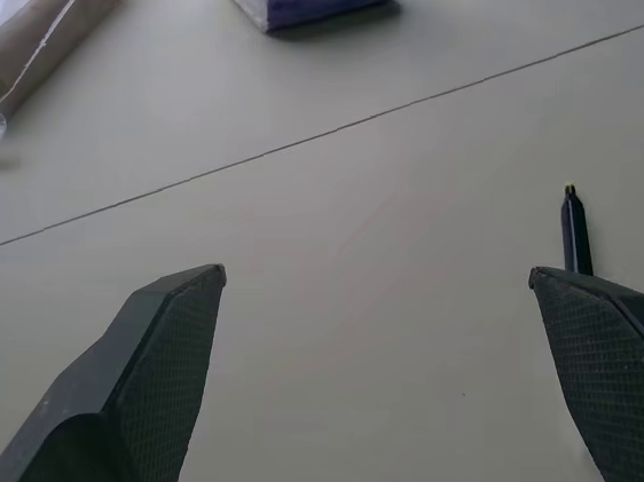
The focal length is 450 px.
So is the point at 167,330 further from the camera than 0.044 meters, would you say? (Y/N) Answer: Y.
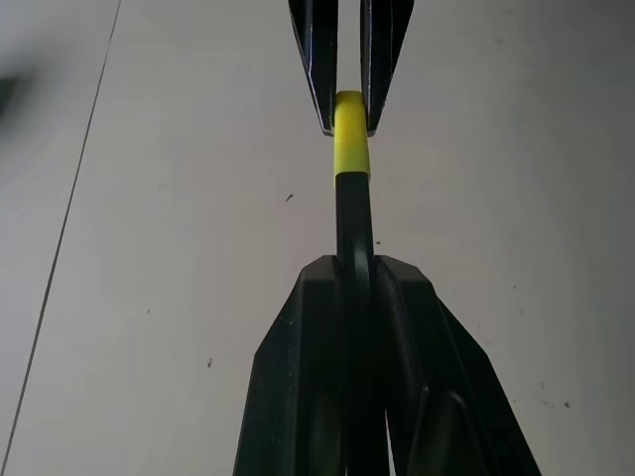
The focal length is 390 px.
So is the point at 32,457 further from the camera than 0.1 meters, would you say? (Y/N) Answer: Y.
